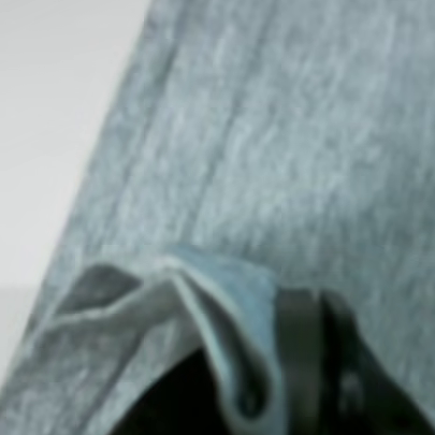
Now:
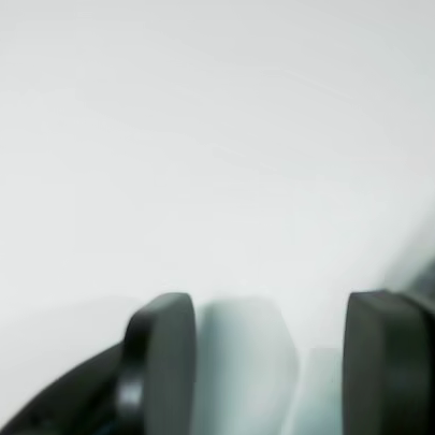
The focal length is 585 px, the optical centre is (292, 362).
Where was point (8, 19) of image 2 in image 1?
out of view
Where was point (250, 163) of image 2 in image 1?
out of view
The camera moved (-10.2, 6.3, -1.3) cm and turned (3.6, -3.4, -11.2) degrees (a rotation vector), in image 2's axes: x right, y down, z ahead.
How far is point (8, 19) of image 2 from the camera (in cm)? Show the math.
In image 1: out of view, so can't triangulate
Estimated depth ≈ 13.3 cm
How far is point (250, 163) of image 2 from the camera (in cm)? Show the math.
In image 1: out of view, so can't triangulate
Estimated depth ≈ 15.3 cm
